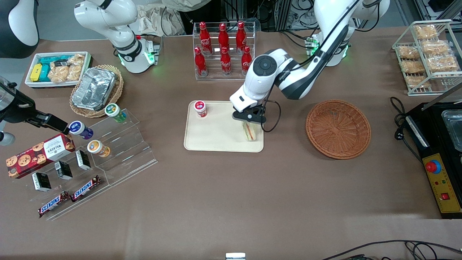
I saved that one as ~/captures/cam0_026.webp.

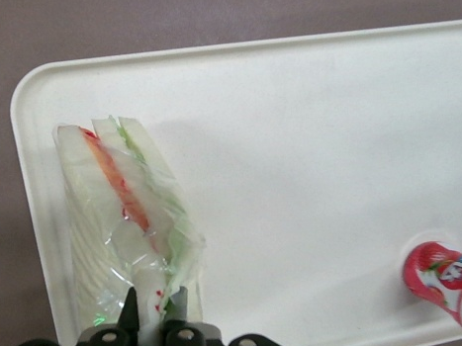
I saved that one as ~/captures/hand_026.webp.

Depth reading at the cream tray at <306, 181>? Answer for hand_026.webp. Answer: about 0.304 m
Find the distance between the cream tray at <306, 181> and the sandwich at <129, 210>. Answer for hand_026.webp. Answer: about 0.169 m
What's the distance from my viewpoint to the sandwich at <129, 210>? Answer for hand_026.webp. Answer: about 0.172 m
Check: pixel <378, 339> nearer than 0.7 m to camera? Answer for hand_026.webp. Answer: yes
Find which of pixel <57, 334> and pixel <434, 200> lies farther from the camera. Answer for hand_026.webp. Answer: pixel <434, 200>
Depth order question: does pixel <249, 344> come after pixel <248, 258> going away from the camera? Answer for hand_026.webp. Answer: no
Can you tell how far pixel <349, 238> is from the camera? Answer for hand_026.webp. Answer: about 0.319 m
